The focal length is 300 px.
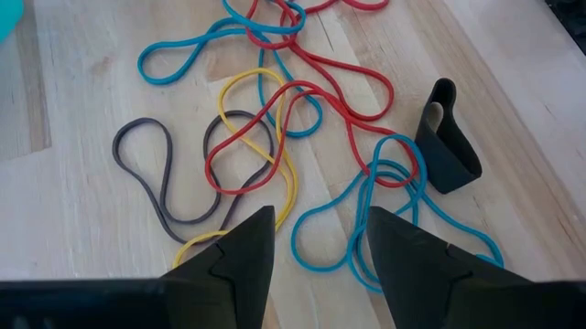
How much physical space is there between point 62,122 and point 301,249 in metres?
0.145

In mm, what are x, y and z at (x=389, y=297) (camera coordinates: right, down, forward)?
(28, 39, 88)

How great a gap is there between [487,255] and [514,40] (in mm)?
139

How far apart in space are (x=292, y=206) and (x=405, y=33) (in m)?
0.131

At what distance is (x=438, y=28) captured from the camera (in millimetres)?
188

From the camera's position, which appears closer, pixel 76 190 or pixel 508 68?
pixel 76 190

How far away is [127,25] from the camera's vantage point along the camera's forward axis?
17.9 centimetres

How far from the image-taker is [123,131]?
0.157m

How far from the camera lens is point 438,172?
150 millimetres

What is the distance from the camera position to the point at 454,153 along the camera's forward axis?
0.473 ft

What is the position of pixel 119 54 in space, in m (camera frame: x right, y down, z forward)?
(-0.104, -0.067, 0.173)

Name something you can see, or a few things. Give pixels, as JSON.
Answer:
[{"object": "broad black rubber band", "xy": [447, 137]}]

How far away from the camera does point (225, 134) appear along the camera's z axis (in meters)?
0.161

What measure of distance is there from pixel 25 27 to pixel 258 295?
0.214m

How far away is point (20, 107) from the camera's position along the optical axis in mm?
161

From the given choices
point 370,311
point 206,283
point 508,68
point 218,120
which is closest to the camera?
point 206,283

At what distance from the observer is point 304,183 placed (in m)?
0.155

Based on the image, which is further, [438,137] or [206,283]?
[438,137]
